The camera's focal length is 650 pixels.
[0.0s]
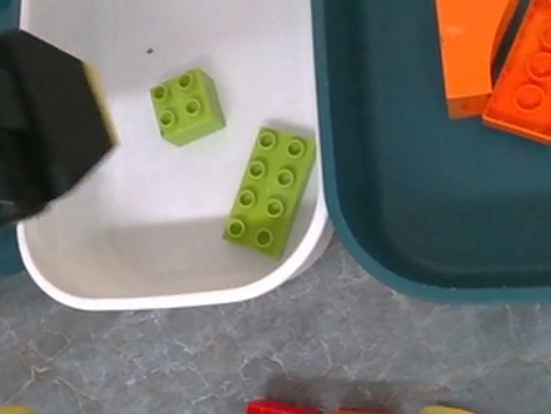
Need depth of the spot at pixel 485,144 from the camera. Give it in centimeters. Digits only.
32
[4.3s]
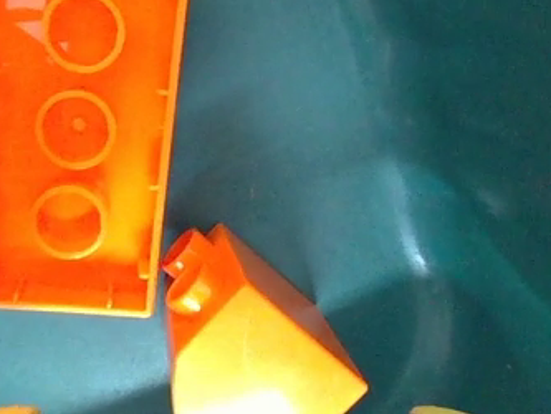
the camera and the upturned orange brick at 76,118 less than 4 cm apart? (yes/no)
no
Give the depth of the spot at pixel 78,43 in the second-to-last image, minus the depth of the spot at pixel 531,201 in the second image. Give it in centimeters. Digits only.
27
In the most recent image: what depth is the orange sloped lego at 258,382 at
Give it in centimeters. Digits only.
10
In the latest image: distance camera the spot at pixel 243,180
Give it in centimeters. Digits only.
12
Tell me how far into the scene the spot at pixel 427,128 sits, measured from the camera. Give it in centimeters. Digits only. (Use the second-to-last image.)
33
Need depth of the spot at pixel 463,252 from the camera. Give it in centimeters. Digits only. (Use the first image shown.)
31
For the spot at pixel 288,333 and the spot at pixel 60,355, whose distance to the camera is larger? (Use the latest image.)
spot at pixel 60,355
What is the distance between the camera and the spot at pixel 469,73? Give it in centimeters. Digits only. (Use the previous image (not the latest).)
29
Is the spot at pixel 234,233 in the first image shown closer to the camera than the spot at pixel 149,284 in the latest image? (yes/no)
no
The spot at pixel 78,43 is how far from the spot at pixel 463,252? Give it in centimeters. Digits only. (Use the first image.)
24
